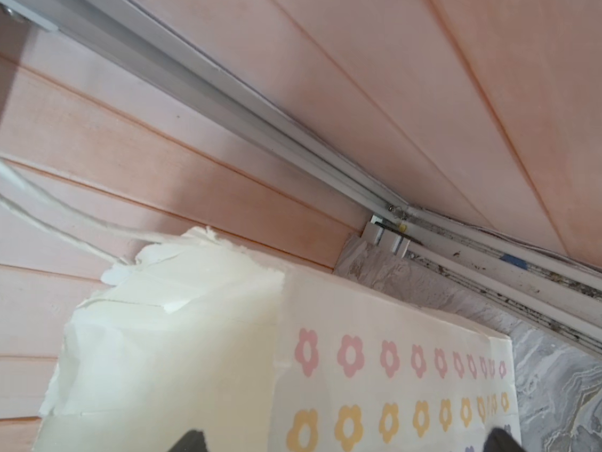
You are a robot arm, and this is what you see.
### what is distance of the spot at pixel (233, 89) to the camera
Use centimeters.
I'd say 26.1 centimeters.

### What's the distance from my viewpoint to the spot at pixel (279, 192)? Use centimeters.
The spot at pixel (279, 192) sits about 36.3 centimeters away.

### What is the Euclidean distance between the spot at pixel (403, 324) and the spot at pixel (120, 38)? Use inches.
Roughly 8.5 inches in a straight line.

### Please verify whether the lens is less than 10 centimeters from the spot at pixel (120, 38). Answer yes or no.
no

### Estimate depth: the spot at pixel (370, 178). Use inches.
Around 14.4 inches.

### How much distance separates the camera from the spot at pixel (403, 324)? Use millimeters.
Looks like 152 millimeters.

